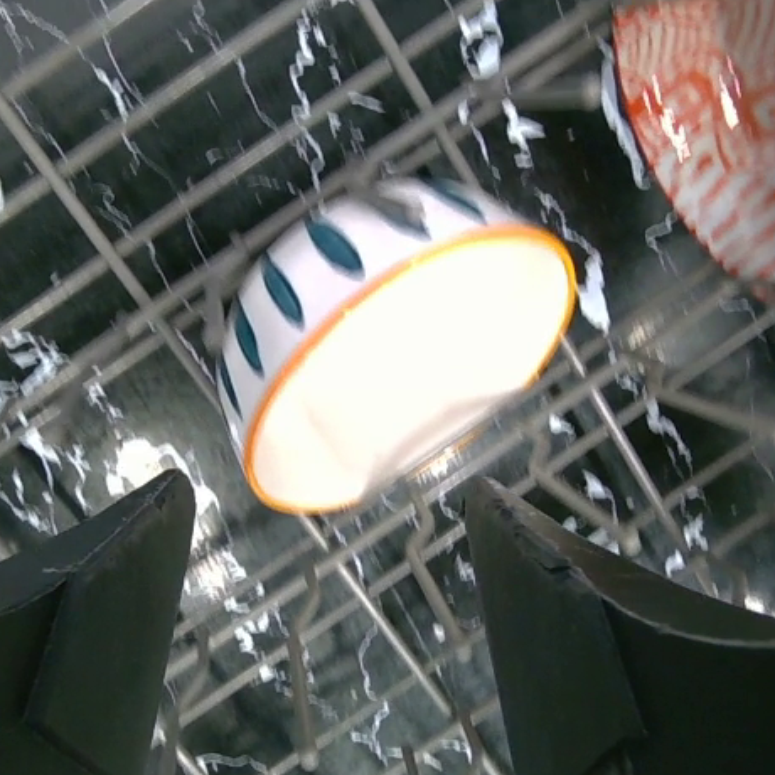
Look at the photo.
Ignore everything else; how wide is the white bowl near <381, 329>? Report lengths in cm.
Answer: 9.4
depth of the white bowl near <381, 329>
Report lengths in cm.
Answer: 19.9
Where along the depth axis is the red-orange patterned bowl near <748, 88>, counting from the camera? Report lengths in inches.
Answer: 8.0
